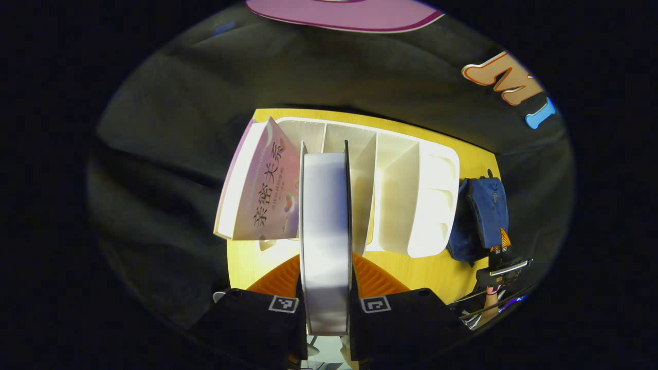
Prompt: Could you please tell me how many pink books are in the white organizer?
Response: There is one pink book in the organizer.

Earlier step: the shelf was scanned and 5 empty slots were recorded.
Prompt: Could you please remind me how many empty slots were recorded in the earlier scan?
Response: 5 empty slots

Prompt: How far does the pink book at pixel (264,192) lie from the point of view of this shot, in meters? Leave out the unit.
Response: 0.174

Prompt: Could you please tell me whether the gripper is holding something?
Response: Yes, it is.

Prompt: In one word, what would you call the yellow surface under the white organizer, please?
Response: Table

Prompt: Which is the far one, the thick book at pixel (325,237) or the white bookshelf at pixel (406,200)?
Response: white bookshelf

